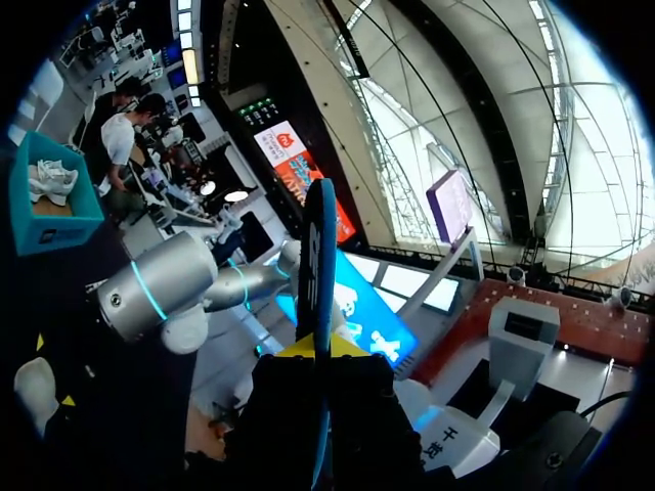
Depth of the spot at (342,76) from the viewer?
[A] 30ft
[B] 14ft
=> [B]
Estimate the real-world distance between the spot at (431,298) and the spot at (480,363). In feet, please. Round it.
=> 4ft
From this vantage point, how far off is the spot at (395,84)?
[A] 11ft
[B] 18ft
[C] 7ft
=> [A]
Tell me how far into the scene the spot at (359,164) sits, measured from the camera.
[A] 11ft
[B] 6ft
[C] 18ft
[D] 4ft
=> [C]
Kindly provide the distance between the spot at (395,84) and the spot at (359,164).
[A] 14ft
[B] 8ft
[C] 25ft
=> [B]
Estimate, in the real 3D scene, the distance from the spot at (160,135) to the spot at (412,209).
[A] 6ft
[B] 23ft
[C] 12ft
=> [B]
